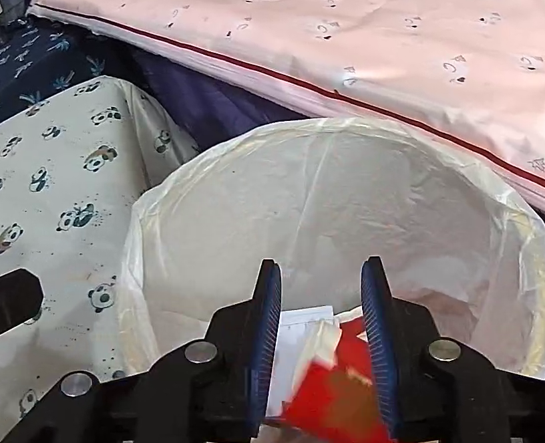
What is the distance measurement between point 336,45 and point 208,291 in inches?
8.84

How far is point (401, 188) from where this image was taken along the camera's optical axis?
0.999 feet

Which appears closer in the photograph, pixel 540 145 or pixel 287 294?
pixel 540 145

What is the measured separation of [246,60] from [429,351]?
12.71 inches

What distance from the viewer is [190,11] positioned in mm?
412

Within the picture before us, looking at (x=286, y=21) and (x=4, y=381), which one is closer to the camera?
(x=4, y=381)

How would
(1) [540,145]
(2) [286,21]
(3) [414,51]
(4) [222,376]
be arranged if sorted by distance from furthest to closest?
(2) [286,21] > (3) [414,51] > (1) [540,145] > (4) [222,376]

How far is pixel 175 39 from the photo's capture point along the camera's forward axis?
408 millimetres

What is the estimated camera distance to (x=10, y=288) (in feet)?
0.422

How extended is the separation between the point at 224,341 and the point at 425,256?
276mm

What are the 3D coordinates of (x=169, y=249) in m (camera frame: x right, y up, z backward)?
(-0.069, -0.020, -0.272)

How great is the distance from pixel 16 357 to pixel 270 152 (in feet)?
0.790

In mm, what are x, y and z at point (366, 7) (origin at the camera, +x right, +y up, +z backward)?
(93, 217, -374)

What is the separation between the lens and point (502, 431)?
0.056m

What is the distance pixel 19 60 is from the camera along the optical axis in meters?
0.712

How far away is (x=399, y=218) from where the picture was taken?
329 mm

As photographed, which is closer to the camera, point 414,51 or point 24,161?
point 414,51

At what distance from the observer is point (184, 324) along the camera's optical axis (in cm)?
26.5

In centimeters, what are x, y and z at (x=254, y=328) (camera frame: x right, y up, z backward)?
(-0.4, -2.5, -9.4)

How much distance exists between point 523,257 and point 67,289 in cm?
28.9

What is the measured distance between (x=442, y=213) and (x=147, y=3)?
44.3 centimetres

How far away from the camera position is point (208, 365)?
0.265ft

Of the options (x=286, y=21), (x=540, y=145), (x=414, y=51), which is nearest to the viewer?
(x=540, y=145)
